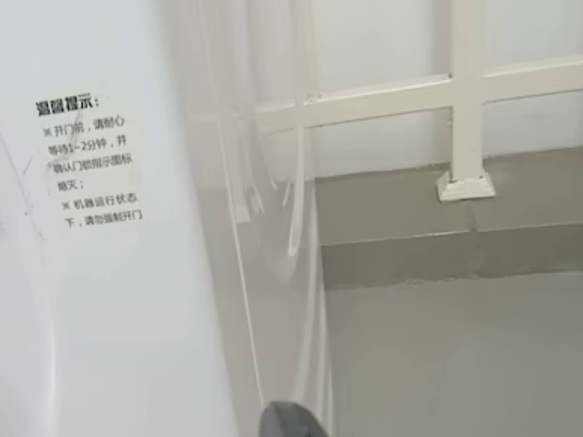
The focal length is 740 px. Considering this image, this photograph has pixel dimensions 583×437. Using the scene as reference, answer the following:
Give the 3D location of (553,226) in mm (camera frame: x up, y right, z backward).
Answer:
(-16, 316, -1043)

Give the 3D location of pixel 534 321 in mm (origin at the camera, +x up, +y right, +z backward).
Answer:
(-126, 277, -968)

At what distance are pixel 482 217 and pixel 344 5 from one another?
32.9 centimetres

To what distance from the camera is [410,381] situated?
2.876ft

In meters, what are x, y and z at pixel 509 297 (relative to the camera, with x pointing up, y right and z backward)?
(-0.104, 0.265, -1.025)

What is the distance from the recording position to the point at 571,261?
3.473 ft

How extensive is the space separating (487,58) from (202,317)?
893 millimetres

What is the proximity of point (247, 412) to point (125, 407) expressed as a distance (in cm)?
4.8

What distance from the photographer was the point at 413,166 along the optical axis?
1.16m

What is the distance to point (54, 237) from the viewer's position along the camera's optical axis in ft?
0.82

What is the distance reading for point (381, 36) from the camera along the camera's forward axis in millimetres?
1051

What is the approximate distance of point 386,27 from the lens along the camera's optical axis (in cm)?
104.5

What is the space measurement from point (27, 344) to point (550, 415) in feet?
2.12

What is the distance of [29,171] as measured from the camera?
9.41 inches

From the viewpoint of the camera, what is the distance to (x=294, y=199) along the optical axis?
19.86 inches

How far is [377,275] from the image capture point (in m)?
1.07

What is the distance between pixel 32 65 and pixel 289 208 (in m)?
0.27

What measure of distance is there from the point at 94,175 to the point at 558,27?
938 mm
